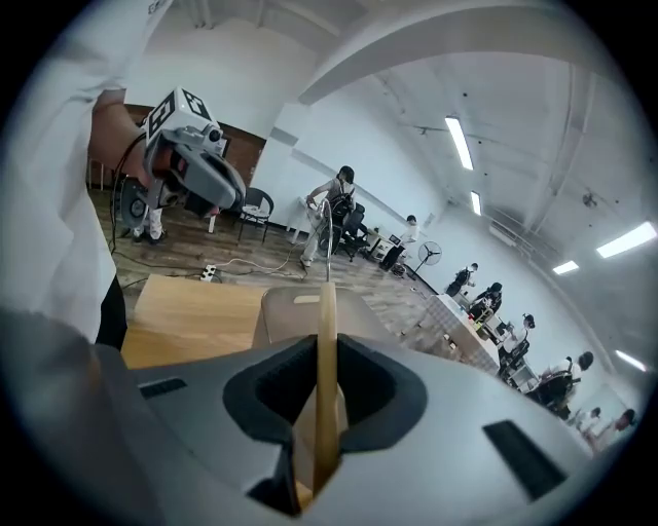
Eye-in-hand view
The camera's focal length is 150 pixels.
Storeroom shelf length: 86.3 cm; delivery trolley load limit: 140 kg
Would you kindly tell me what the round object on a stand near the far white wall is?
A standing fan
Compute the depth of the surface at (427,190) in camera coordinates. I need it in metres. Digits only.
3.66
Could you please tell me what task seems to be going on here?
The gripper is holding a long, thin, light-brown object while people work in a large room.
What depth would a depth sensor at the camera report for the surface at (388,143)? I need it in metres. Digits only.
2.49
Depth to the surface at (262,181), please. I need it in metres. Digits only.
2.16
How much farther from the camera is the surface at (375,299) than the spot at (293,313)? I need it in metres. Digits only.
2.21
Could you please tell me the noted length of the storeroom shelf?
86.3 cm
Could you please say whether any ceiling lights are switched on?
Yes, several ceiling lights are switched on.
